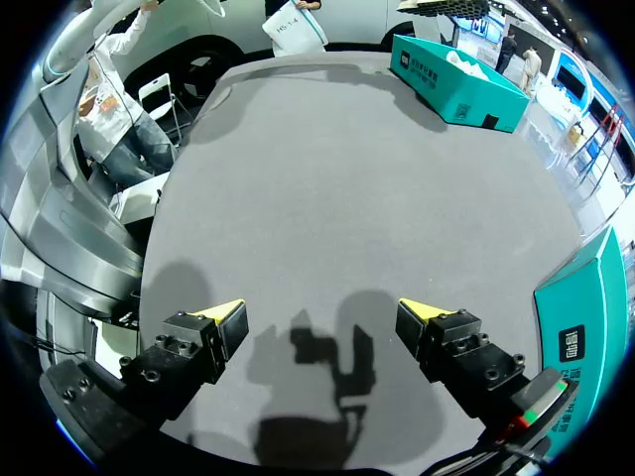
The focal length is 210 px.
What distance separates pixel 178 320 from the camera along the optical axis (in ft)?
0.21

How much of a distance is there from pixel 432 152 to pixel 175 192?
484mm

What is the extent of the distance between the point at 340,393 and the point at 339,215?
0.718 feet

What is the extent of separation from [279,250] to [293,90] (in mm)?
446

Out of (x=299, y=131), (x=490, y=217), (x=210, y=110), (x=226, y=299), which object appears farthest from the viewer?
(x=210, y=110)

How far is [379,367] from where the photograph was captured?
0.604 ft

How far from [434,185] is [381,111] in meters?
0.22

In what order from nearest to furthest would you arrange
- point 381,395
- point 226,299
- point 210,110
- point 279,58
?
point 381,395, point 226,299, point 210,110, point 279,58

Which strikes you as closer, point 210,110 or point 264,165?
point 264,165

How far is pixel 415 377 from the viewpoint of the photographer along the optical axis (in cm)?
17.3

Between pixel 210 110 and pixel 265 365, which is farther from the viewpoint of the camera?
pixel 210 110

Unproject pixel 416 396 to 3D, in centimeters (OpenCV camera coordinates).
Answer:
(10.8, 18.7, 16.1)

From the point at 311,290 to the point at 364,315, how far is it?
0.221ft

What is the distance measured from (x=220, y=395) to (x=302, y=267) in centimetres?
19.6

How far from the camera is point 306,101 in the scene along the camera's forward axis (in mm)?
430

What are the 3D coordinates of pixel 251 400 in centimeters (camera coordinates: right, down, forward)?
(-7.7, 19.4, 17.0)

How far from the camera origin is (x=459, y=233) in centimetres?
25.2

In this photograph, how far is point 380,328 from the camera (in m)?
0.20

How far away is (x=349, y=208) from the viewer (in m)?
0.28

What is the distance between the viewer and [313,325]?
0.21 meters

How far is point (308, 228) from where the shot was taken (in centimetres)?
27.0

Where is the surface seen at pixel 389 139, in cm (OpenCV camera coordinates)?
(12.9, -16.6, 34.8)

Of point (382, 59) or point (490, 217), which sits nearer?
point (490, 217)
